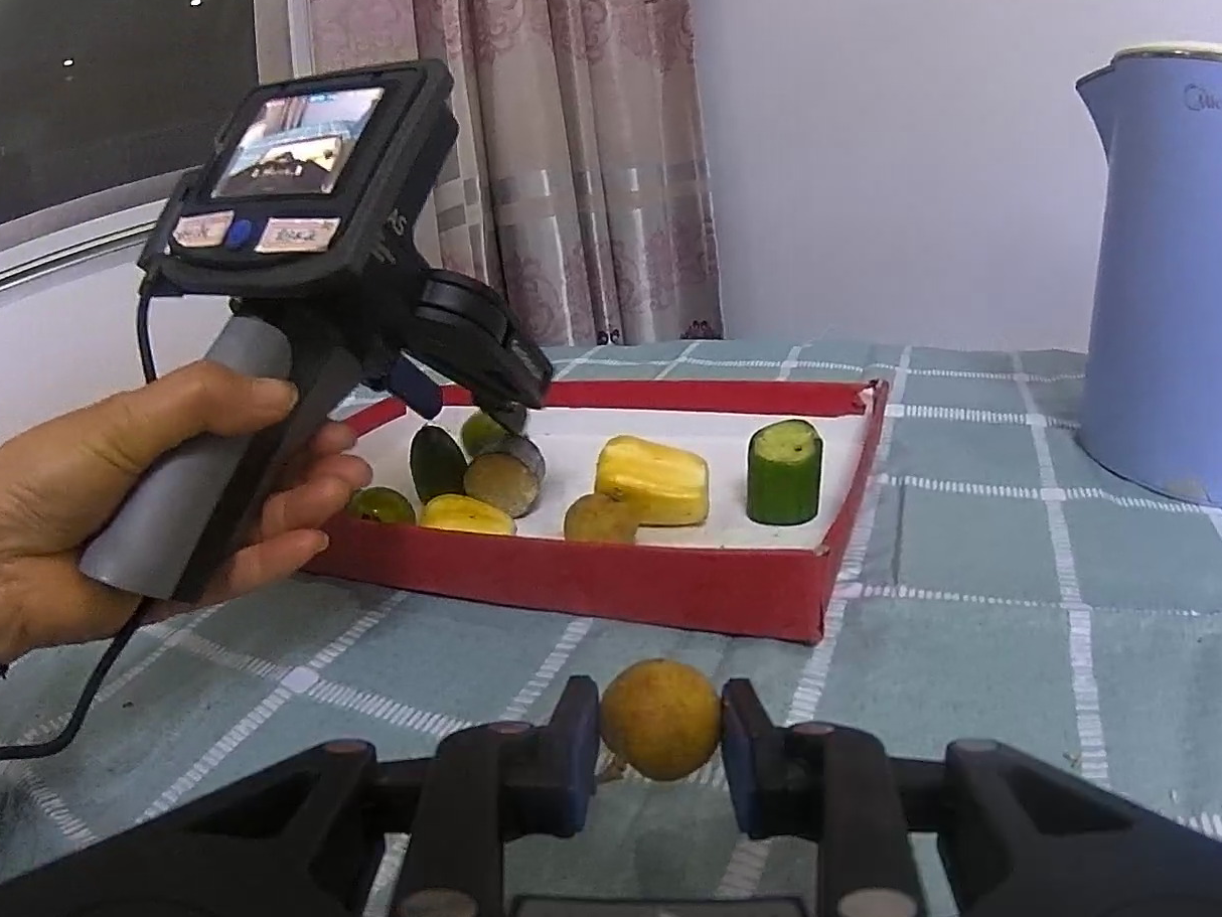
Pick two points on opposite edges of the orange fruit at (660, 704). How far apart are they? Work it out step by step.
True size ~ 2.3 cm
Edge pixels: (660, 658), (660, 782)
Size in pixels = 782 - 658 = 124 px
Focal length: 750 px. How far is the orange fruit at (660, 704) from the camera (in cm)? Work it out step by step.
Depth = focal length * true size / size in pixels = 750 * 2.3 / 124 = 13.9 cm
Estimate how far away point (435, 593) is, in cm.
30.3
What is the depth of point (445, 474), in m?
0.373
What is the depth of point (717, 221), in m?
1.326
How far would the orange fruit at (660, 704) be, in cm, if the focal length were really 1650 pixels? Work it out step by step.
Depth = focal length * true size / size in pixels = 1650 * 2.3 / 124 = 30.6 cm
